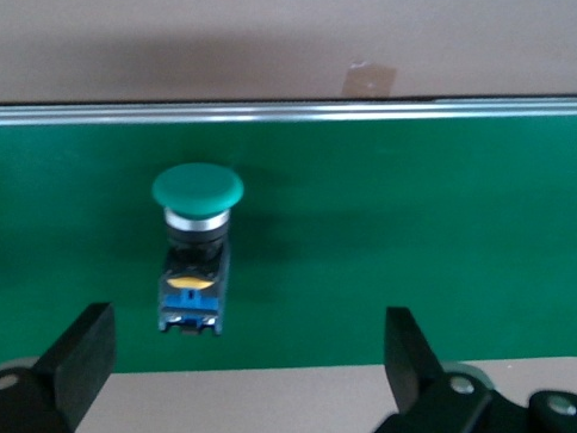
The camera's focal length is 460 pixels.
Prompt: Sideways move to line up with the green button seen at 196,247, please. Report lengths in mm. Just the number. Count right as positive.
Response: -29

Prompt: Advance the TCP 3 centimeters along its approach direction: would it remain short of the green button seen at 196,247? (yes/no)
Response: Yes.

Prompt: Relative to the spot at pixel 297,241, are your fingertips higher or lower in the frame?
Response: Lower.

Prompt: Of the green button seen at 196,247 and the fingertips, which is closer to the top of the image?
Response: The green button seen at 196,247.

